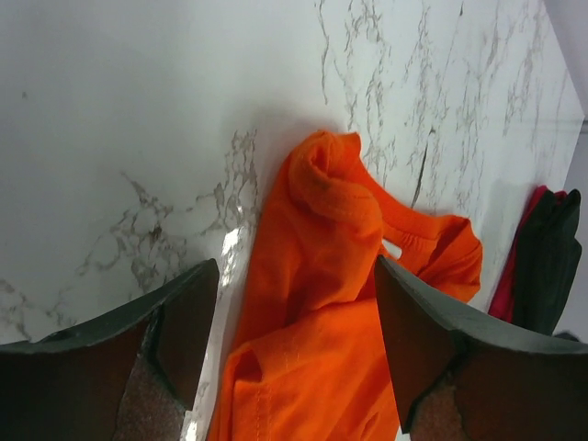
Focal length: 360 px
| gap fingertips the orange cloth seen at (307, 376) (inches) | 2.7 |
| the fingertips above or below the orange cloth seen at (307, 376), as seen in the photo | above |
